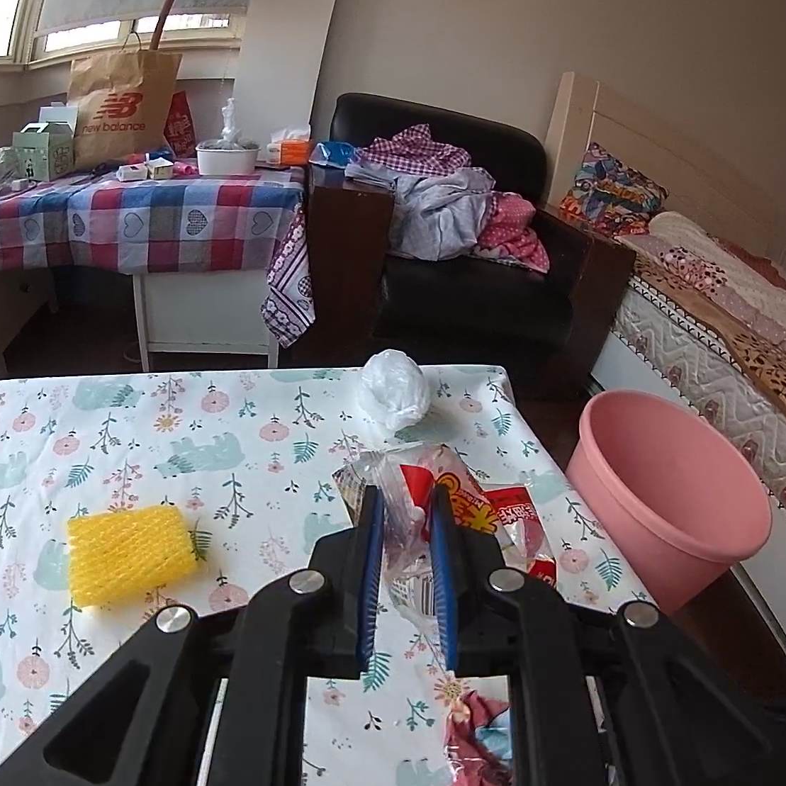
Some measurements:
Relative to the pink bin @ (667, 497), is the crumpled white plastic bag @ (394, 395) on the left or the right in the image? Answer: Left
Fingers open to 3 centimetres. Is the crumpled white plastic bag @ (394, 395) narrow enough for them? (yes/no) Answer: No
